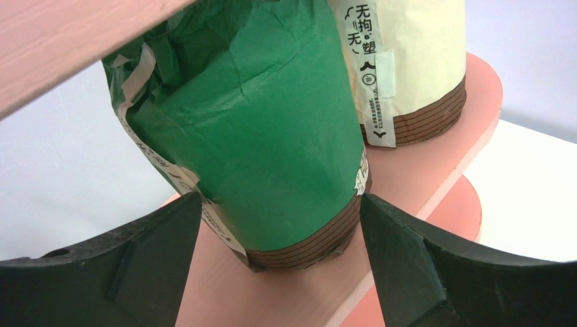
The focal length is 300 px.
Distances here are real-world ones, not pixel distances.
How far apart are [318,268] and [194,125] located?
11.2 centimetres

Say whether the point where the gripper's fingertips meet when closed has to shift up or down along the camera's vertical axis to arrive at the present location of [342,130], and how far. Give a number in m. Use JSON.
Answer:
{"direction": "up", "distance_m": 0.034}

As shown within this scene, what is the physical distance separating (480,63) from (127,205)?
1.737 ft

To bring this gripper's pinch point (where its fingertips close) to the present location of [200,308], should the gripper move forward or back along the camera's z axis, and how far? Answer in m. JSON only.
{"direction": "forward", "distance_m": 0.031}

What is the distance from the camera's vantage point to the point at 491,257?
7.0 centimetres

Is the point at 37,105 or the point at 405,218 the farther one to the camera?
the point at 37,105

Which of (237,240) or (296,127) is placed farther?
(237,240)

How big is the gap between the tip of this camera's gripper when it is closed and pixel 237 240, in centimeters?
3.3

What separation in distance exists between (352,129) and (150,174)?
44.2 cm

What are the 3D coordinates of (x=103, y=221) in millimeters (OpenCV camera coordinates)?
(-308, 98, 494)

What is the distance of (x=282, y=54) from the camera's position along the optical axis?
10.6 centimetres

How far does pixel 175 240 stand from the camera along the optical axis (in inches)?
4.44

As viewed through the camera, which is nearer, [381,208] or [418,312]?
[418,312]

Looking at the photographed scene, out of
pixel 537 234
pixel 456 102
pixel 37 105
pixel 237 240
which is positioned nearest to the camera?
pixel 237 240

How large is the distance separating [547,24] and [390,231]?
1.237ft

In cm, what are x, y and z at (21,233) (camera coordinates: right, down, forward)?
(-39.6, 10.5, 43.6)

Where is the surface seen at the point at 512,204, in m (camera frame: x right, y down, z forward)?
(0.267, 0.048, 0.343)

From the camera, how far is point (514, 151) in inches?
15.27

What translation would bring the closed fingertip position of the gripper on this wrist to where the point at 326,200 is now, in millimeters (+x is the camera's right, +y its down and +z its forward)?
(23, 1, 0)

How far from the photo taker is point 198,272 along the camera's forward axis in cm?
20.0

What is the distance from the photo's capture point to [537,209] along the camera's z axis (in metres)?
0.330

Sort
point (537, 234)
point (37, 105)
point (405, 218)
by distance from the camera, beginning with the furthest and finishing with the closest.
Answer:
point (37, 105) → point (537, 234) → point (405, 218)

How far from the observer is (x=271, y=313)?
163 mm

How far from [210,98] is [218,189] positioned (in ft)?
0.138

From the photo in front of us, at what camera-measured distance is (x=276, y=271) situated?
180mm

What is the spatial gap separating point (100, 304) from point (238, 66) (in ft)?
0.257

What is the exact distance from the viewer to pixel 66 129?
1.336ft
